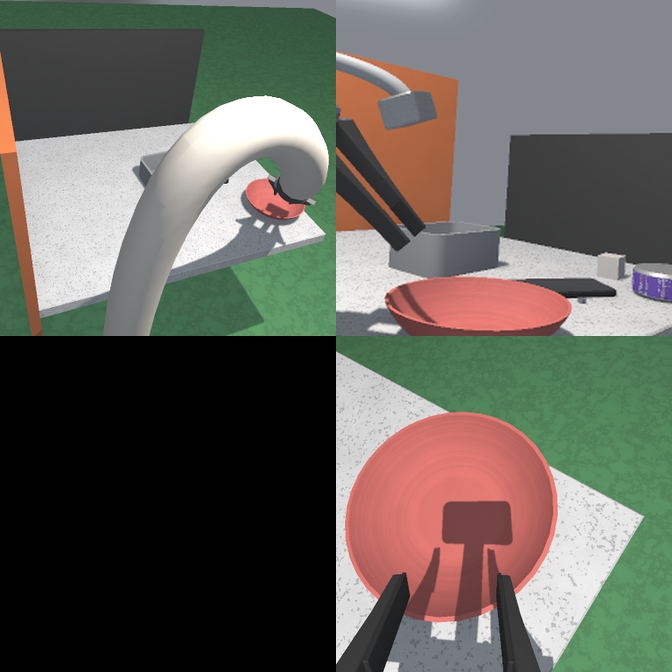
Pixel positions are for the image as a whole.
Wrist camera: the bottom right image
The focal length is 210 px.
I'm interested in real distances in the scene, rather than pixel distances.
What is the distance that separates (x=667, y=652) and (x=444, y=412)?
0.955 metres

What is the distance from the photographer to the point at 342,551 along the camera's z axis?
18.2cm

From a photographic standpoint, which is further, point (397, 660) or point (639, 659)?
point (639, 659)

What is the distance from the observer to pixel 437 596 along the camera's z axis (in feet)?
0.484

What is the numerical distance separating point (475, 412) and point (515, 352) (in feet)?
1.408

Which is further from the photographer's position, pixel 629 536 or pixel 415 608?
pixel 629 536

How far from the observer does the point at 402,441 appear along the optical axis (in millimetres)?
180

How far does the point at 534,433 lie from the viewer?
1012mm

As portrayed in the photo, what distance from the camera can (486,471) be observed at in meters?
0.195

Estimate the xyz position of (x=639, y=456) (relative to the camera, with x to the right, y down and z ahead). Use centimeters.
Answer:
(54.9, -19.4, 95.3)

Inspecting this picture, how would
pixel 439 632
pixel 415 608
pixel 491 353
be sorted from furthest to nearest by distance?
pixel 491 353
pixel 439 632
pixel 415 608

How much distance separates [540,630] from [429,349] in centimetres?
155.0

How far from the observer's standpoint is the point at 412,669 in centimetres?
15.2

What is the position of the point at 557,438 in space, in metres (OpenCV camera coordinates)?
(0.233, -0.295, 0.998)

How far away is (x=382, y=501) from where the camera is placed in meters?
0.177

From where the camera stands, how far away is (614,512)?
18.6 centimetres

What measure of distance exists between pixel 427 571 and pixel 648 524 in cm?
91.5
